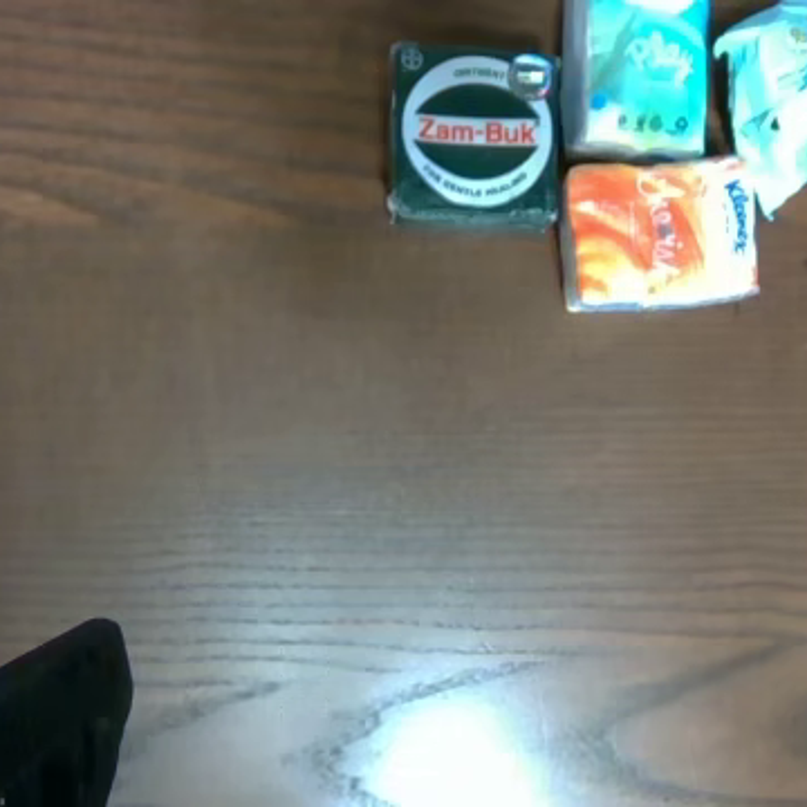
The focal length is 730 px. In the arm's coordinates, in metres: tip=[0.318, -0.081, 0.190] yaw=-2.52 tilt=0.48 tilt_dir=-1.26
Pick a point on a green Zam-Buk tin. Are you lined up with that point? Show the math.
Green Zam-Buk tin: pixel (476, 126)
Where the gripper would land: (399, 487)
Offset right in the image ≈ 0.025 m
Offset up in the image ≈ 0.137 m
Image right, in the arm's axes = (cos(yaw), sin(yaw)) = (cos(-2.52), sin(-2.52)) = (-0.813, -0.582)
Image up, in the arm's axes = (-sin(yaw), cos(yaw)) = (0.582, -0.813)
Move = offset right * image right + offset up * image up = 0.025 * (-0.813, -0.582) + 0.137 * (0.582, -0.813) = (0.059, -0.126) m
Goal = tip + move = (0.318, -0.081) + (0.059, -0.126) = (0.377, -0.207) m
Length of the move = sqrt(0.059^2 + (-0.126)^2) = 0.139 m
Lined up (within 0.02 m)? 0.139 >= 0.02, so no
